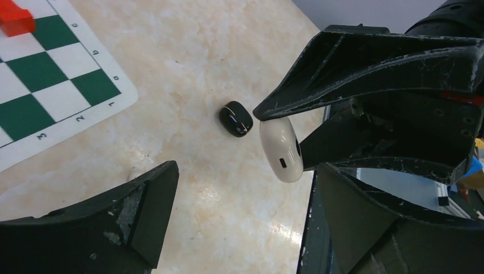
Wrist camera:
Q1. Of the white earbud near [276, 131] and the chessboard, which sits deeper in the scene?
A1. The chessboard

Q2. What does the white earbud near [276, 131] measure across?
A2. 2.4 centimetres

